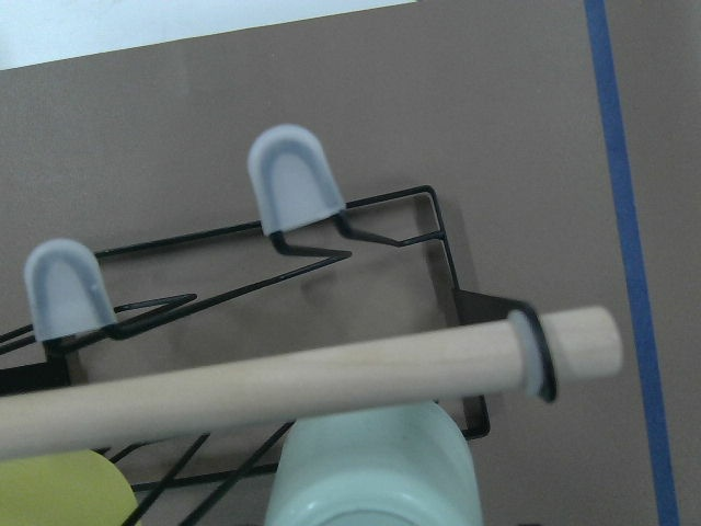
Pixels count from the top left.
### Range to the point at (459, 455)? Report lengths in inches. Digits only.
7.2

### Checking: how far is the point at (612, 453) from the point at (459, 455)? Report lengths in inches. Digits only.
5.2

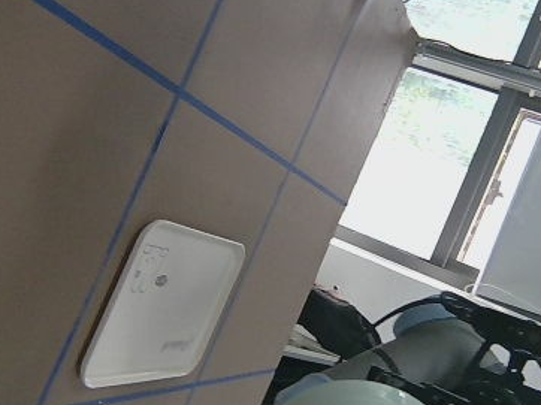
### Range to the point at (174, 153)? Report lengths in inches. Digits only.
34.6

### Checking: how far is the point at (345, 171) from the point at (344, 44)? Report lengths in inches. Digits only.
15.2

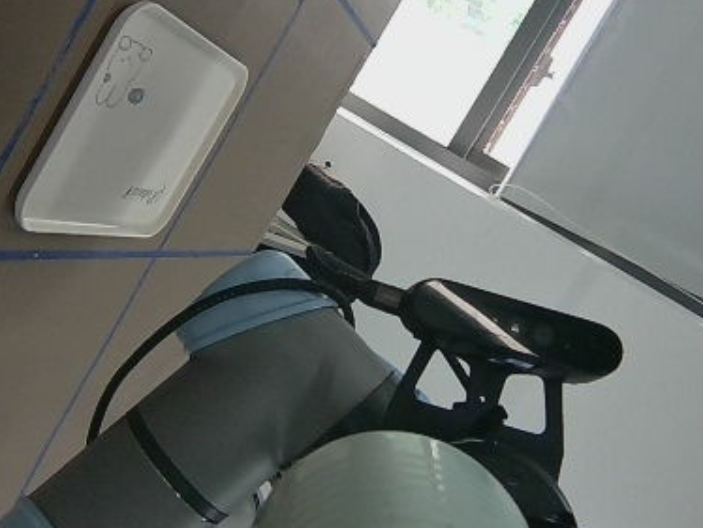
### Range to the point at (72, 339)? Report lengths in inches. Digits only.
38.9

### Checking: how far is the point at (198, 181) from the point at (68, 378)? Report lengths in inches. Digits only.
11.1

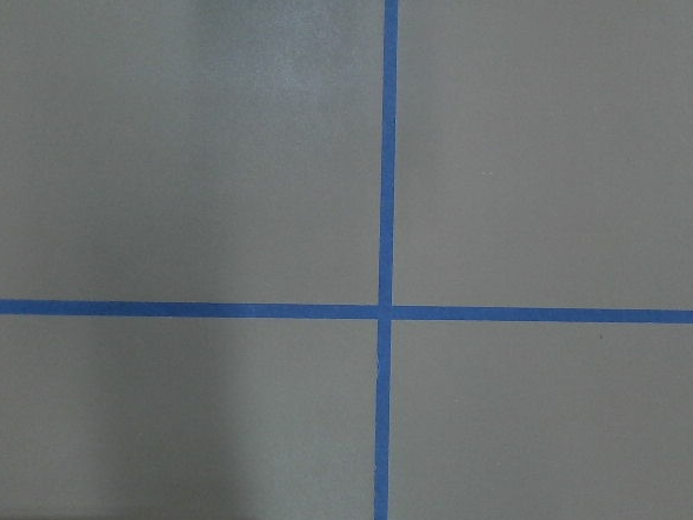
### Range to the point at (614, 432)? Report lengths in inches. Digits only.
15.9

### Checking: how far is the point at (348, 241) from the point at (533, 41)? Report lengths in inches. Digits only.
8.2

